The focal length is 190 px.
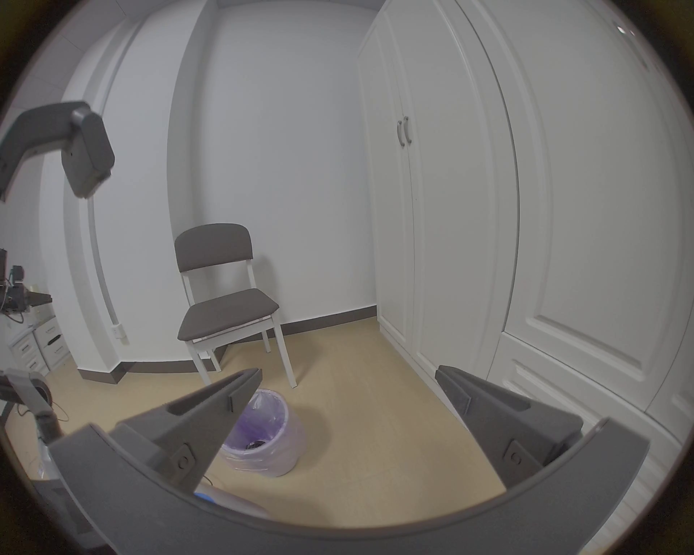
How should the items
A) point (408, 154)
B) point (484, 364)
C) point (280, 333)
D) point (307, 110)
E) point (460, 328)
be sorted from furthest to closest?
1. point (307, 110)
2. point (280, 333)
3. point (408, 154)
4. point (460, 328)
5. point (484, 364)

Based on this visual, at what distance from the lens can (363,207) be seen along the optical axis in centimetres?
119.9

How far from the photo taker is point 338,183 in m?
1.11

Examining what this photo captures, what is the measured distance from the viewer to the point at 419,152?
53.4 cm

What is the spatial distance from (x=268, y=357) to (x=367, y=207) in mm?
1136

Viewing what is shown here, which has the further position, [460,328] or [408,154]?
[408,154]

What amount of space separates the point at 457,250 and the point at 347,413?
28.35 inches

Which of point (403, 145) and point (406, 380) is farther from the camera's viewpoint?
point (406, 380)

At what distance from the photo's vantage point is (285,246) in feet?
3.69

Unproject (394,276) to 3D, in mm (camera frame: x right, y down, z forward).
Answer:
(231, -9, 890)

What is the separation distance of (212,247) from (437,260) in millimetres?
982

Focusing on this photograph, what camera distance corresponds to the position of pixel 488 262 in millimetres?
393

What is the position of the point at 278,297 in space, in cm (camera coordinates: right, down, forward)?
(-44.7, 12.5, 119.1)

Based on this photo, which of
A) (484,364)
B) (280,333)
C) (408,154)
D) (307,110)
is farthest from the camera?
(307,110)

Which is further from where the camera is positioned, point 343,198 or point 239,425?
point 343,198

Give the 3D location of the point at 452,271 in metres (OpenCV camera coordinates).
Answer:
(0.321, -0.019, 0.522)

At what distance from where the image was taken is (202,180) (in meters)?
0.88

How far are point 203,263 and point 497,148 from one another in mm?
1152

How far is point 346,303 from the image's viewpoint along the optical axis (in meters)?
1.34

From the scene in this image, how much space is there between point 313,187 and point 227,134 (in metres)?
0.65

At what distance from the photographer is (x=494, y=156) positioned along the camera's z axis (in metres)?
0.31

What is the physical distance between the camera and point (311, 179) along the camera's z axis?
1.06 m

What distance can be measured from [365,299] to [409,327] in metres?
0.58
